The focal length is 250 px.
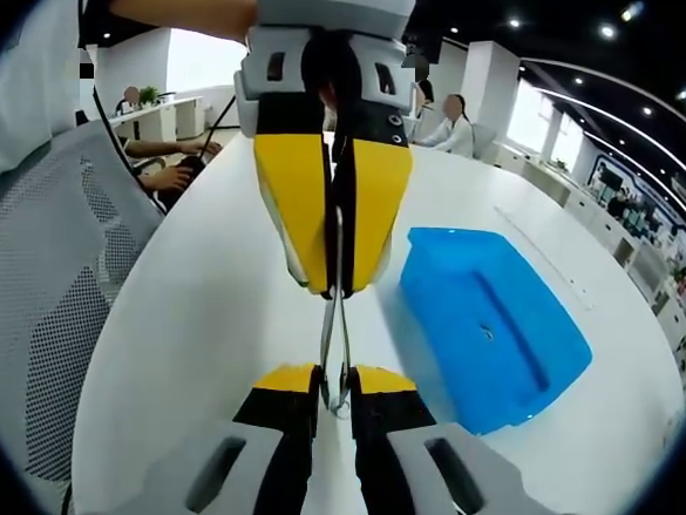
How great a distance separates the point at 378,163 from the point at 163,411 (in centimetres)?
17.2

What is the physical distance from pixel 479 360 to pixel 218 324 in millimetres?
172

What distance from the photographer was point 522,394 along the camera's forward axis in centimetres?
13.6

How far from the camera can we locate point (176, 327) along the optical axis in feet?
0.478

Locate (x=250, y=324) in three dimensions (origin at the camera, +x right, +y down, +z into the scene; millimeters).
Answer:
(-66, 48, 164)

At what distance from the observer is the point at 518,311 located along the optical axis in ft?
0.632

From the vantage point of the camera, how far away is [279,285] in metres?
0.198

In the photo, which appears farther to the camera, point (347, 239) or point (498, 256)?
point (498, 256)

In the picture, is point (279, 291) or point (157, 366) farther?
point (279, 291)

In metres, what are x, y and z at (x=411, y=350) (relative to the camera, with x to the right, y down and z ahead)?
(0.050, 0.068, 0.169)

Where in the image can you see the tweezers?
(333, 343)

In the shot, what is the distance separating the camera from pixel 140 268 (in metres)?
0.179

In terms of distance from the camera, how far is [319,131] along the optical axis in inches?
2.87

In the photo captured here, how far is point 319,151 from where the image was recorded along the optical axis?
0.231 ft

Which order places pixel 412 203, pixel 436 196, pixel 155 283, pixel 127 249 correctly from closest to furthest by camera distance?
pixel 155 283
pixel 127 249
pixel 412 203
pixel 436 196

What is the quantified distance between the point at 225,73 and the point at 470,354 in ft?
15.822

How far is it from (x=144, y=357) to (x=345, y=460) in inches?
5.71

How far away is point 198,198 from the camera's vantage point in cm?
29.0
